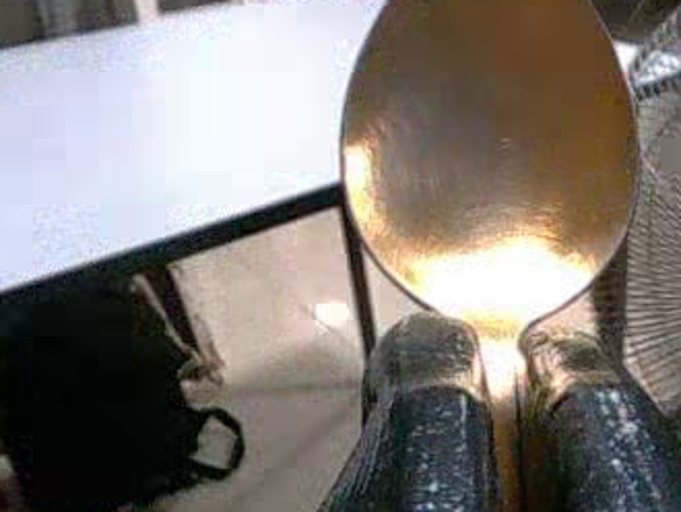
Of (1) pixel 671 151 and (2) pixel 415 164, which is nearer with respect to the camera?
(2) pixel 415 164

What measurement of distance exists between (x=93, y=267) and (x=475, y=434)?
43.1 centimetres

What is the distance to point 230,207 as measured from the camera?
20.11 inches

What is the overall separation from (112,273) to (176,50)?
0.483 m

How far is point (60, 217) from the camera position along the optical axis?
52.0 centimetres

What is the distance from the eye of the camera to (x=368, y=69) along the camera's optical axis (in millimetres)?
121

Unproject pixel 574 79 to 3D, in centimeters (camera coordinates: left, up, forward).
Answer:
(-3.4, 2.5, 11.9)

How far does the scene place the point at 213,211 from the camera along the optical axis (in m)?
0.507

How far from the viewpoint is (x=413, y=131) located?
0.121 meters

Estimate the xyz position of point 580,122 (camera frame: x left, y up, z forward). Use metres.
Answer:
(-0.035, 0.019, 0.119)

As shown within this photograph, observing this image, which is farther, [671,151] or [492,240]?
[671,151]

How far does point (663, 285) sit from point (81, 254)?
368 millimetres

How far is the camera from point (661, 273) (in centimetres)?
55.3

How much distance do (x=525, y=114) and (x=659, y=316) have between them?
1.586 ft

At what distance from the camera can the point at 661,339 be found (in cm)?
56.0

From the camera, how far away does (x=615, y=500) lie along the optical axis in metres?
0.061

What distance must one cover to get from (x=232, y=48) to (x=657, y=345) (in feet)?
1.783

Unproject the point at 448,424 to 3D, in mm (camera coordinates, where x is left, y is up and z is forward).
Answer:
(-9, -14, 70)

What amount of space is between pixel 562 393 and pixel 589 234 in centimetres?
4.5

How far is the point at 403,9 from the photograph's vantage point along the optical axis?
121 mm
